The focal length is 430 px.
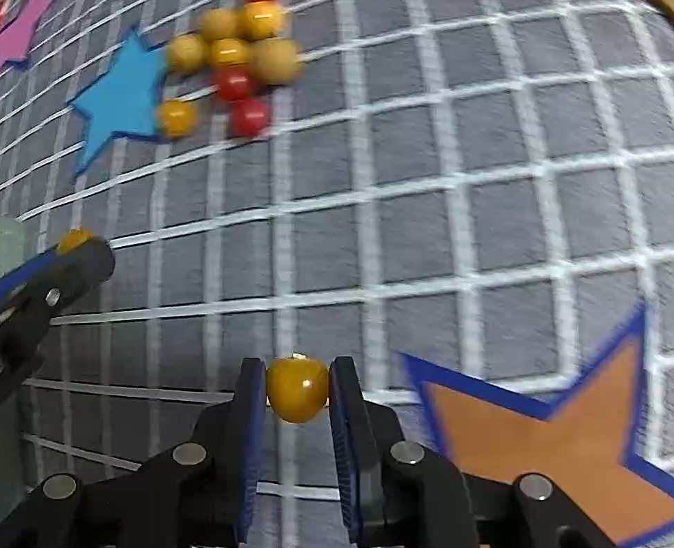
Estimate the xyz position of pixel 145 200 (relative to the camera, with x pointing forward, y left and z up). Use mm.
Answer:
(230, 111, 43)

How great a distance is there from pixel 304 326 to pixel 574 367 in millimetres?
116

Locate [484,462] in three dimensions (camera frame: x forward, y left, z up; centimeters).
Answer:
(15.3, -6.0, -7.5)

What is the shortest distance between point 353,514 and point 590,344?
5.01 inches

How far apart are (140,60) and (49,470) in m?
0.303

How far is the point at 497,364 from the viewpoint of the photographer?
15.9cm

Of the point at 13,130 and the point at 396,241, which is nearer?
the point at 396,241

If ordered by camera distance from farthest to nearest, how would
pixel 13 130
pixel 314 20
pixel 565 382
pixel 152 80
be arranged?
1. pixel 13 130
2. pixel 152 80
3. pixel 314 20
4. pixel 565 382

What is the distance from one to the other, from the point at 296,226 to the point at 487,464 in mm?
133

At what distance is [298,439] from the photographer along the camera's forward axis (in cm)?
17.8

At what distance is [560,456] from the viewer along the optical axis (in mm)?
143

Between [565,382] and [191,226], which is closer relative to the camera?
[565,382]

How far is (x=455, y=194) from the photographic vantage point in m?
0.176

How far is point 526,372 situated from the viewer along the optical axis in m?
0.155

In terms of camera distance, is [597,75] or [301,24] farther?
[301,24]

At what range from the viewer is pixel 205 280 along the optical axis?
207 mm

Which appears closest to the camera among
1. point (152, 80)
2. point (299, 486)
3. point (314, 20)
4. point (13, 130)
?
point (299, 486)

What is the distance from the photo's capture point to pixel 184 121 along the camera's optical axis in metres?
0.219

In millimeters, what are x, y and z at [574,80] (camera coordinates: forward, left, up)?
(164, -114, 89)

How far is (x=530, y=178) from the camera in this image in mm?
166

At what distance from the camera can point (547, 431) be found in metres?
0.147

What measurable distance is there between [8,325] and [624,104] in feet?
0.835

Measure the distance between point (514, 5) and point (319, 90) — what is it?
0.380ft
